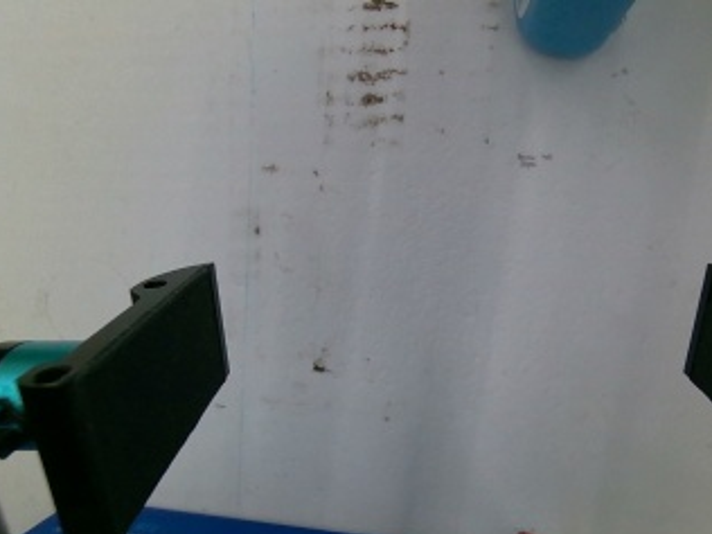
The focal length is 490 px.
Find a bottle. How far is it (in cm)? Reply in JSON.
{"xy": [568, 25], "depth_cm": 19.8}
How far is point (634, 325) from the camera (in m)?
0.235
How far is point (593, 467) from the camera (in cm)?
24.0
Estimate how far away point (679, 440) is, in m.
0.236
